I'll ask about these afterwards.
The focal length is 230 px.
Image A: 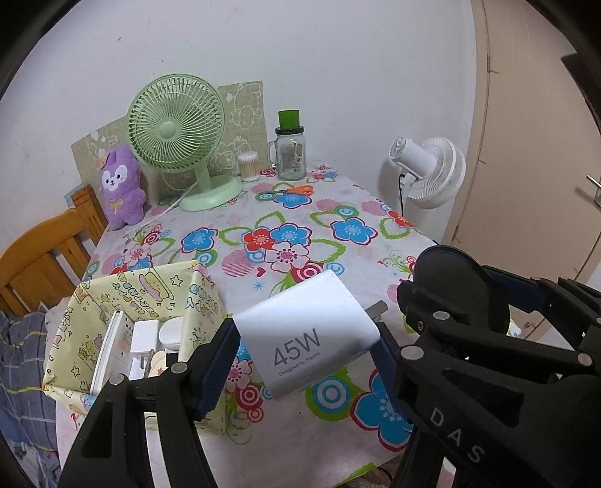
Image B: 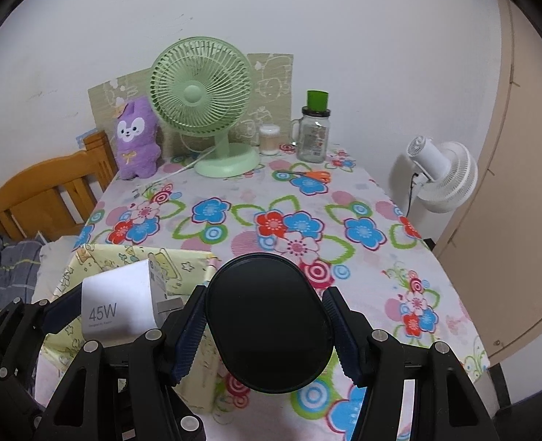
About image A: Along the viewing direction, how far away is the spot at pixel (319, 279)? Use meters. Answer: Close to 0.114 metres.
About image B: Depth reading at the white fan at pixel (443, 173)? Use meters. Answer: Around 0.596 metres.
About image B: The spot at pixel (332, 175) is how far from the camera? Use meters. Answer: The depth is 0.530 metres.
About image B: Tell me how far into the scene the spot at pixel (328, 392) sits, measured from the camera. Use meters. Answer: About 0.191 metres.
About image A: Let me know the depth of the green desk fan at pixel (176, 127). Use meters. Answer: I'd estimate 0.329 metres.
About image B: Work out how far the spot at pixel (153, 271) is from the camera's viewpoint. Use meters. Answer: 0.122 metres, roughly.
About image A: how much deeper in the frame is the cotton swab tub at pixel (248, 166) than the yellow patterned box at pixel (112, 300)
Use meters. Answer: That's about 0.362 metres.
